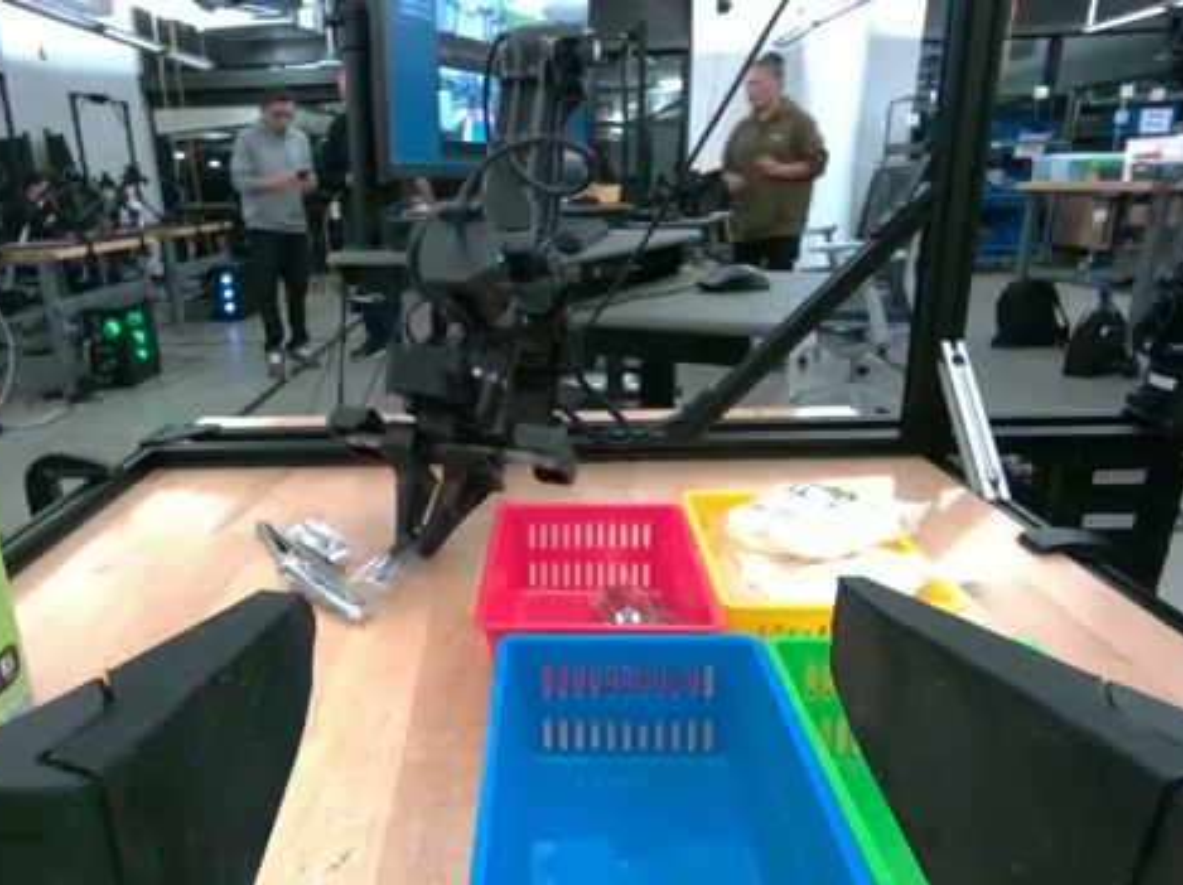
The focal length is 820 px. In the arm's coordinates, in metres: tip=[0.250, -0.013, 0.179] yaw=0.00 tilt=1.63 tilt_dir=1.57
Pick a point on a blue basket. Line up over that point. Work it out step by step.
Blue basket: at (641, 760)
Where the gripper would land: below the picture
Error right in the picture ~ 0.050 m
Error up in the picture ~ 0.230 m
Picture right, in the arm's axes = (cos(yaw), sin(yaw)) = (cos(0.00), sin(0.00)) = (1.000, 0.000)
Picture up, in the arm's axes = (-sin(yaw), cos(yaw)) = (0.000, 1.000)
Move = error right * picture right + error up * picture up = 0.050 * (1.000, 0.000) + 0.230 * (0.000, 1.000) = (0.050, 0.230) m
Goal = tip + move = (0.250, -0.013) + (0.050, 0.230) = (0.300, 0.217) m
Distance to move = sqrt(0.050**2 + 0.230**2) = 0.235 m
Already lined up (within 0.02 m)? 0.235 >= 0.02, so no
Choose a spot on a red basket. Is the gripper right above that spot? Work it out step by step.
Red basket: at (596, 566)
Where the gripper would land: below the picture
Error right in the picture ~ 0.048 m
Error up in the picture ~ 0.401 m
Picture right, in the arm's axes = (cos(yaw), sin(yaw)) = (cos(0.00), sin(0.00)) = (1.000, 0.000)
Picture up, in the arm's axes = (-sin(yaw), cos(yaw)) = (0.000, 1.000)
Move = error right * picture right + error up * picture up = 0.048 * (1.000, 0.000) + 0.401 * (0.000, 1.000) = (0.048, 0.401) m
Goal = tip + move = (0.250, -0.013) + (0.048, 0.401) = (0.298, 0.388) m
Distance to move = sqrt(0.048**2 + 0.401**2) = 0.404 m
Lined up (within 0.02 m)? 0.404 >= 0.02, so no
